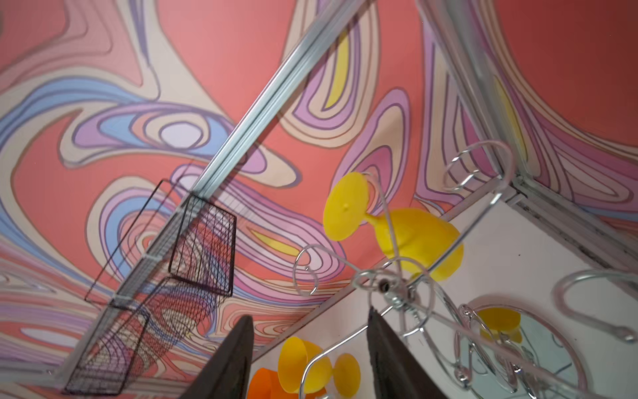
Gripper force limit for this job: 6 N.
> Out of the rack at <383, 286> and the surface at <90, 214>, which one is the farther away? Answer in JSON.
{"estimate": "surface at <90, 214>"}
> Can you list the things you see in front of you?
I can see a metal rack with curled hooks, black wire baskets, several yellow objects and a colourful swirly patterned backdrop.
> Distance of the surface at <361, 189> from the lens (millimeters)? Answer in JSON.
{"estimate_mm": 248}
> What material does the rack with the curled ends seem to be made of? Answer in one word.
Metal
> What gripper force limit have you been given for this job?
6 N
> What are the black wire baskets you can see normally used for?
They are normally used for holding and storing small items.
